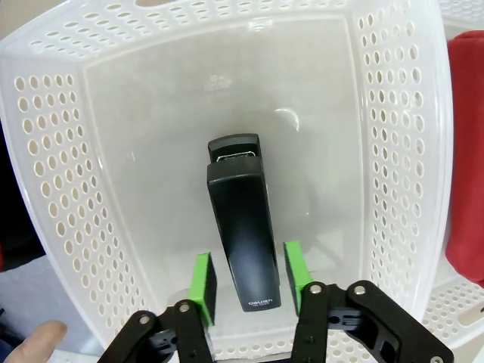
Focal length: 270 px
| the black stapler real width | 2.7 cm. |
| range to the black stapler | 13.8 cm. |
